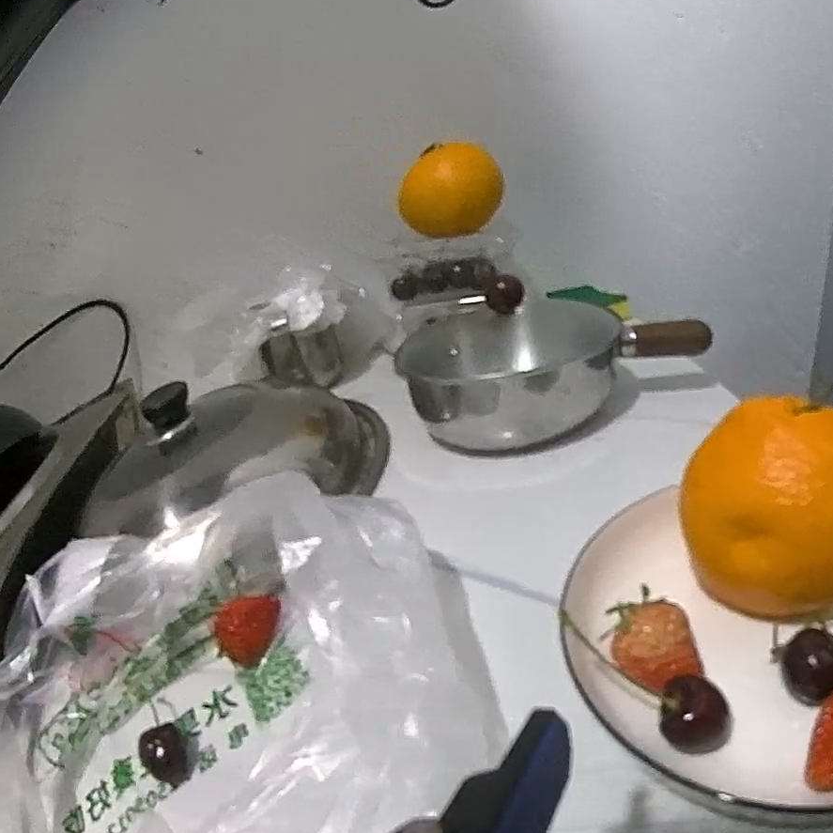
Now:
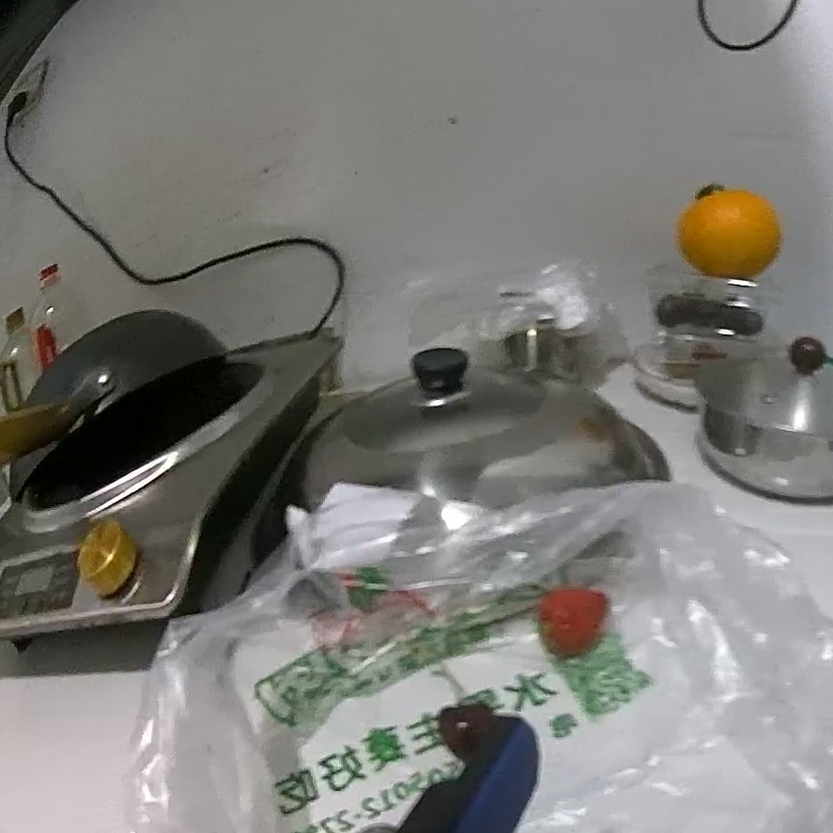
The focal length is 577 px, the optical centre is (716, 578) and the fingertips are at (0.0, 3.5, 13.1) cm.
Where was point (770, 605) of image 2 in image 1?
[385, 581]
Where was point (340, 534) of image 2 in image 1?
[61, 590]
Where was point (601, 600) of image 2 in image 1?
[271, 604]
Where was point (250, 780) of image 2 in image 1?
[38, 822]
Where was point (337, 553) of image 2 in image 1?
[60, 607]
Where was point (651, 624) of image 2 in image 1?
[310, 620]
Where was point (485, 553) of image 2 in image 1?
[154, 581]
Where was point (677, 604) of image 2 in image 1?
[323, 596]
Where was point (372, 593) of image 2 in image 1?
[83, 638]
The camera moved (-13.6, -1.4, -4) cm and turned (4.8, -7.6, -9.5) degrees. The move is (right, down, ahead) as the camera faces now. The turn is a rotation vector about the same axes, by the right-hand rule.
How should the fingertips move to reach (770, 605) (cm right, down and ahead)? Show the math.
Match in image 1: (385, 581)
Lens distortion: too large to triangulate
Depth ~ 25.6 cm
Right of the camera = (x - centre x) * depth / focal length = (770 - 716) * 25.6 / 577 = 2.4 cm
Down from the camera = (y - centre y) * depth / focal length = (605 - 578) * 25.6 / 577 = 1.2 cm
Offset = (right, down, depth) - fingertips = (2.4, 1.2, 25.6) - (0.0, 3.5, 13.1) = (2.4, -2.3, 12.5) cm
Between the fingers? no
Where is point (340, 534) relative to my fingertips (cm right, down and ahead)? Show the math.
Match in image 1: (61, 590)
Lens distortion: too large to triangulate
Depth ~ 23.0 cm
Right of the camera ~ -17.8 cm
Down from the camera ~ -2.1 cm
Offset = (right, down, depth) - fingertips = (-17.8, -2.1, 23.0) - (0.0, 3.5, 13.1) = (-17.8, -5.6, 9.9) cm
Between the fingers? no
